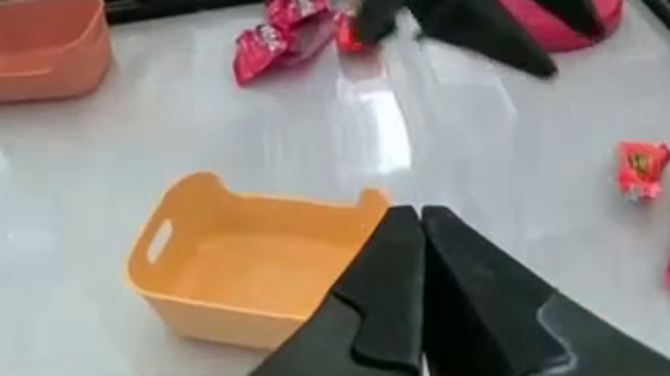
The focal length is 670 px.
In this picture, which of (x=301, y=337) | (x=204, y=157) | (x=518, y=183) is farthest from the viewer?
(x=204, y=157)

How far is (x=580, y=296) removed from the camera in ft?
1.389

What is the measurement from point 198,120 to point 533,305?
0.549 m

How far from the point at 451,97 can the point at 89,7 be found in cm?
37.0

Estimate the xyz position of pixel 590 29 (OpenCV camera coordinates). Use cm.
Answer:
(15.2, -9.4, 38.6)

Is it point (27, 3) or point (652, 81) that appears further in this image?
point (27, 3)

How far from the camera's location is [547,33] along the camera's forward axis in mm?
599

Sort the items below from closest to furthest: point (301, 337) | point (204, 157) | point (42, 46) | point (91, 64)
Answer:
point (301, 337) < point (204, 157) < point (91, 64) < point (42, 46)

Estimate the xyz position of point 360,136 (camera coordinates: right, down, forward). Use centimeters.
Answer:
(2.2, -4.3, 55.6)

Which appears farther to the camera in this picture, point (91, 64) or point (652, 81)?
point (91, 64)

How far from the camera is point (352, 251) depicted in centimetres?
45.4

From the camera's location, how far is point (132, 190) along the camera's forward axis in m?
0.544

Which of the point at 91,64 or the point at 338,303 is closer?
the point at 338,303

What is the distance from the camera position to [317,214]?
45.2cm

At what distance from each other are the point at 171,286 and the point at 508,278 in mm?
395

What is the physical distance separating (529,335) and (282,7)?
658mm

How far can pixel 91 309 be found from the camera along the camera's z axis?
464 millimetres

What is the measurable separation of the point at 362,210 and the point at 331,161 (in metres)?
0.112

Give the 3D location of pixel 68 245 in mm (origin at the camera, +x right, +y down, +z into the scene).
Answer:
(-197, 42, 508)

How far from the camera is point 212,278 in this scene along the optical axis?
1.518ft

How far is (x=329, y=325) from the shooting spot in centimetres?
6.9

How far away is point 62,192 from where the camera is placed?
55.2 centimetres

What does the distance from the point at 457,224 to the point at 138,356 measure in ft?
1.233
